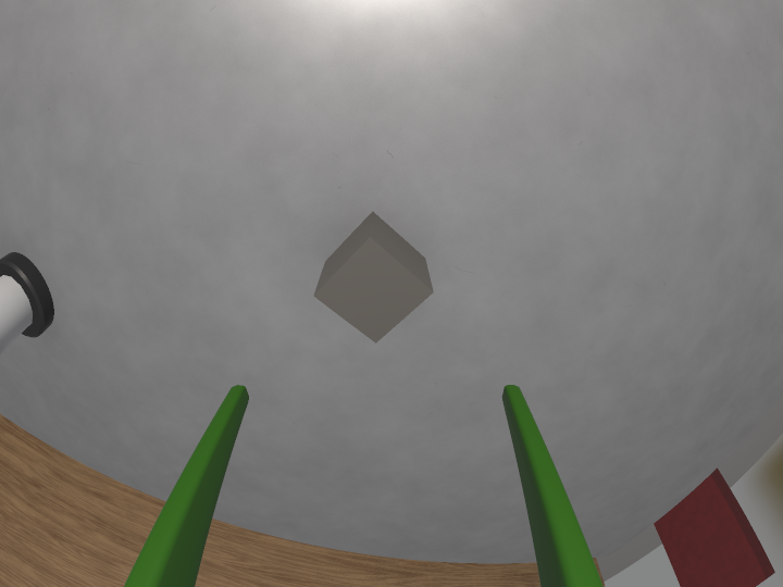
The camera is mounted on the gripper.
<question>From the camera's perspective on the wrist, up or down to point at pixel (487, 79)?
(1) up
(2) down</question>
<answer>1</answer>
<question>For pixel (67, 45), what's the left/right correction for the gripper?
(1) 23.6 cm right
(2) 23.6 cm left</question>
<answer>2</answer>
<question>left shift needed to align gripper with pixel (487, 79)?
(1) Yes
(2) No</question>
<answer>2</answer>
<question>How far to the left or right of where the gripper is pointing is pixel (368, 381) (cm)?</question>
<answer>1.5 cm left.</answer>
